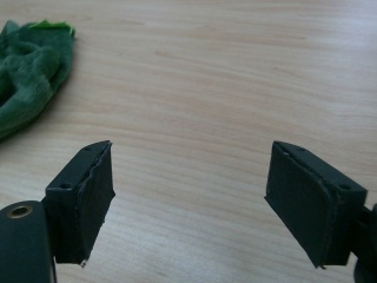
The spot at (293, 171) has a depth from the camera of 3.4in.
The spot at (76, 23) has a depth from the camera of 12.0in.
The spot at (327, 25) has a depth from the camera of 11.1in.
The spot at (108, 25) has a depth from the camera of 11.7in.
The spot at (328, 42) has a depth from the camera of 10.2in.
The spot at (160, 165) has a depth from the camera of 6.8in.
